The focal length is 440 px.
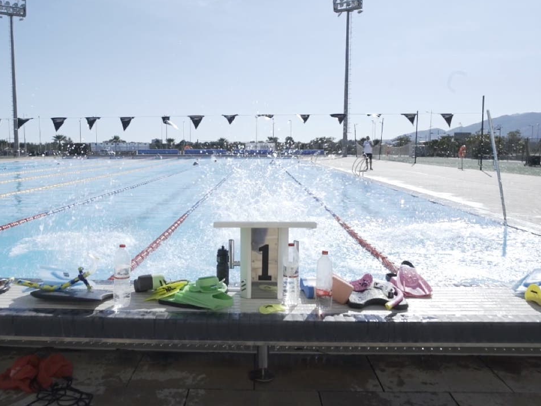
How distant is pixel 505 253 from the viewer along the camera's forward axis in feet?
17.3

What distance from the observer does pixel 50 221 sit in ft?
24.6

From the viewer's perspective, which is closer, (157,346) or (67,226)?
(157,346)

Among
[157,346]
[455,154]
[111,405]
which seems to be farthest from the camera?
[455,154]

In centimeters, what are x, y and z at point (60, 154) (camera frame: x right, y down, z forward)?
(-2367, -542, 4968)

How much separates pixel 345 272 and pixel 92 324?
2968 mm

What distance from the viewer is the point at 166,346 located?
102 inches

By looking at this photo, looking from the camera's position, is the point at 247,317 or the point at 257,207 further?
the point at 257,207

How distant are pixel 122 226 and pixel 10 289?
4330 mm

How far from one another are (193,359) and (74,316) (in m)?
0.74

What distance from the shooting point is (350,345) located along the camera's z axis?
2409 mm

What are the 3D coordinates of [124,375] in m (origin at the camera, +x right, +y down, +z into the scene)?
(-0.82, 0.98, 2.48)

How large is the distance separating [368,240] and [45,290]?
4.40 metres

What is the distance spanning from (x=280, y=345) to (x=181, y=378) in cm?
59

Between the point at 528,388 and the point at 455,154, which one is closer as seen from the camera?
the point at 528,388

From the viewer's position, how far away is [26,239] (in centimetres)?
625

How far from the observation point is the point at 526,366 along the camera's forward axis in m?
2.58

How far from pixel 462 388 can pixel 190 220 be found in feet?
19.8

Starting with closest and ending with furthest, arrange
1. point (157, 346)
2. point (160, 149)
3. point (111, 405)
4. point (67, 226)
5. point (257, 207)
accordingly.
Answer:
point (111, 405) → point (157, 346) → point (67, 226) → point (257, 207) → point (160, 149)

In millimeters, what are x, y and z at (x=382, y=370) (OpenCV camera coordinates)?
(662, 990, 2560)

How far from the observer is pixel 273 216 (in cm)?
830

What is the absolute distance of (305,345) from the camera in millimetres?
2390

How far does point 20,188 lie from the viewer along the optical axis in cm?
1260
